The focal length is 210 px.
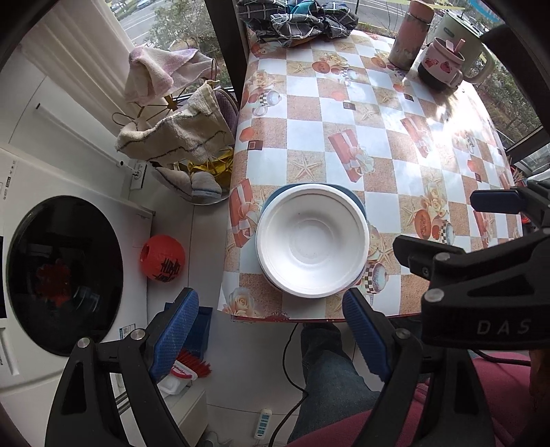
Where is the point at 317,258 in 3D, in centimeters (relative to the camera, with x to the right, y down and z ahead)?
(6.3, 3.2, 27.5)

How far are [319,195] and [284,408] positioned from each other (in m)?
0.998

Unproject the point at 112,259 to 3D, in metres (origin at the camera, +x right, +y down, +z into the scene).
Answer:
(-0.554, 0.088, 0.593)

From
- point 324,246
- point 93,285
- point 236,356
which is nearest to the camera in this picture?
point 324,246

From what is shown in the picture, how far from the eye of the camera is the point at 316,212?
0.269 metres

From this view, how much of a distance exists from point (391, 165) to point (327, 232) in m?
0.179

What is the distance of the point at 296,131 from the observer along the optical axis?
329mm

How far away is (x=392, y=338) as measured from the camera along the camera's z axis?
0.068 metres

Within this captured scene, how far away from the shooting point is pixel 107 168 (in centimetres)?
72.1

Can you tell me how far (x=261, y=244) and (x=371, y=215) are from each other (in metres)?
0.182

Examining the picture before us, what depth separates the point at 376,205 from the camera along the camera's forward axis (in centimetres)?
30.2

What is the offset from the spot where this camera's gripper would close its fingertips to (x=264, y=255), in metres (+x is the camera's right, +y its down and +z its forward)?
(-0.006, -0.010, 0.111)

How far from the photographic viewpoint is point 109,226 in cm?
57.5

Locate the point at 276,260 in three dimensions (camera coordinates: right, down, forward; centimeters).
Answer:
(0.8, 3.2, 25.8)

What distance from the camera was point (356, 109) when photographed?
33.0 centimetres

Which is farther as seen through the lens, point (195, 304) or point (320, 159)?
point (320, 159)

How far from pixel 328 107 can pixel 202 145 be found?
1.014 ft

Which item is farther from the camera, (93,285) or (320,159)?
(93,285)

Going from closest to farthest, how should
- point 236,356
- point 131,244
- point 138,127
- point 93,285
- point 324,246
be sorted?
1. point 324,246
2. point 138,127
3. point 93,285
4. point 131,244
5. point 236,356

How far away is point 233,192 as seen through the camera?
13.00 inches

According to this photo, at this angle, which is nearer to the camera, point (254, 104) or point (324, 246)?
point (324, 246)

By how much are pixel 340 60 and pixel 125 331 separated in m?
1.130

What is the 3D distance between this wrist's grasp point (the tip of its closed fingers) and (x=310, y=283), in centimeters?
13.3

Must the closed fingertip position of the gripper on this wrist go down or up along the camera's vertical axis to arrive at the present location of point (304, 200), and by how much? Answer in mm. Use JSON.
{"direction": "up", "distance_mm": 76}

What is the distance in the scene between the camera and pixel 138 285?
751mm

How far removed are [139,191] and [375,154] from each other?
1.056 m

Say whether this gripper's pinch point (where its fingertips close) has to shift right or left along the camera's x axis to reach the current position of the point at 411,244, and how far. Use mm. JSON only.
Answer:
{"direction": "right", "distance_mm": 76}
